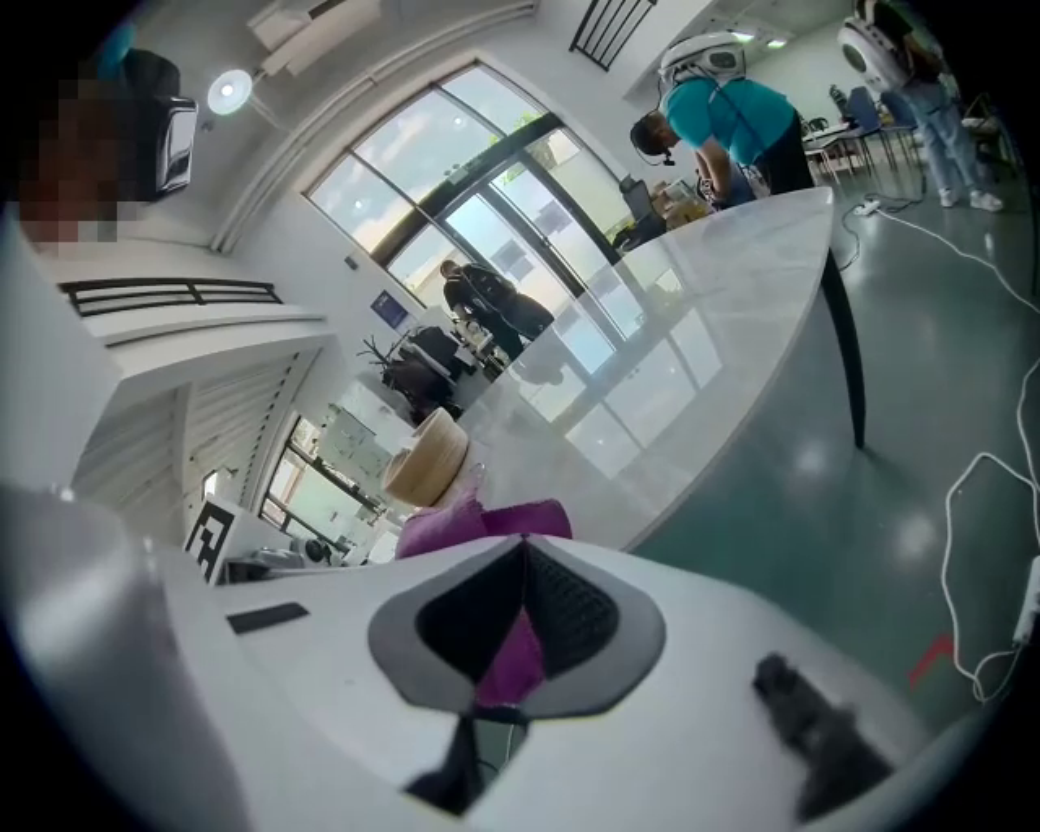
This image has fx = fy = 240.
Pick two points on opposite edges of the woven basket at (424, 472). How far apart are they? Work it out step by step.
True size ≈ 17.1 cm
Edge pixels: (400, 498), (457, 427)
Size in the image = √((457 − 400)² + (498 − 427)²) = 91 px
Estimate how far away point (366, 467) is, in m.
2.970
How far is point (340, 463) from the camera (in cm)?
288.0
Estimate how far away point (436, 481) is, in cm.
41.2
